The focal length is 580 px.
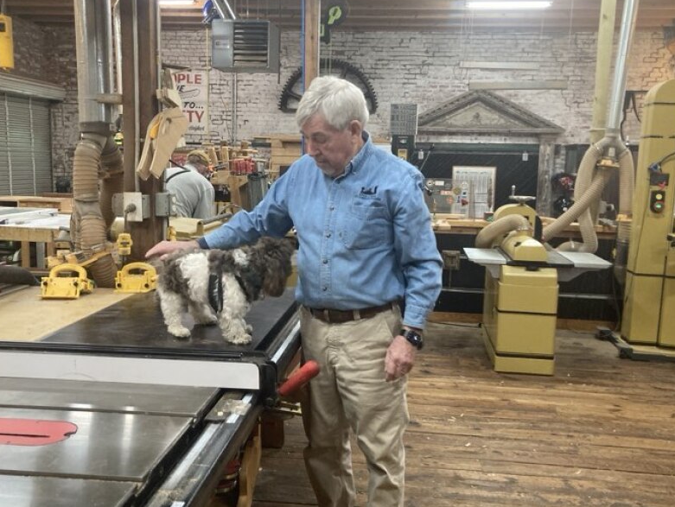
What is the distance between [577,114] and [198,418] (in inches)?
371

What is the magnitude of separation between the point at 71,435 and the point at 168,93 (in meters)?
1.90

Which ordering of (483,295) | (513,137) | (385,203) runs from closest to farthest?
(385,203) → (483,295) → (513,137)

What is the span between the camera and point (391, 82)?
9.63 meters

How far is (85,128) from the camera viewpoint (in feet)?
8.75

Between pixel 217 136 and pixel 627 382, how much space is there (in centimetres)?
786

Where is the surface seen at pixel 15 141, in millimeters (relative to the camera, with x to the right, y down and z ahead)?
(-5241, -1828, 9473)

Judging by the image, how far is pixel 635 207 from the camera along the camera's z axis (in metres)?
4.69

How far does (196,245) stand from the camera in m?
2.04

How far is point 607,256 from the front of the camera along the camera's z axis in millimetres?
5461

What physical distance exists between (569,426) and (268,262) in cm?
245

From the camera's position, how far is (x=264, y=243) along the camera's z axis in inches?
75.7

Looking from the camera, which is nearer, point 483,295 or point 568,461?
point 568,461

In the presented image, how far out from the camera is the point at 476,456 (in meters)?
3.08

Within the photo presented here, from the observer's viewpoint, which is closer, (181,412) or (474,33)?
(181,412)

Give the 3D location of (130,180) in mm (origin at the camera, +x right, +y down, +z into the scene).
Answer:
(-986, -351, 2775)

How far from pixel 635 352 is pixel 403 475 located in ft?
11.1

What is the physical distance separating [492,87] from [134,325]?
5392 mm

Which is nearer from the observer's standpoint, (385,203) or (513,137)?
(385,203)

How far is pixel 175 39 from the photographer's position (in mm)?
10078

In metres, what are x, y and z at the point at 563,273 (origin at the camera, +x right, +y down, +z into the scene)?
(1.73, 0.15, 4.41)

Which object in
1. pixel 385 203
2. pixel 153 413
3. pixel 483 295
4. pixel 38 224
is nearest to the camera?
pixel 153 413

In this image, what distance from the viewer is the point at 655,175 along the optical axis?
4468mm
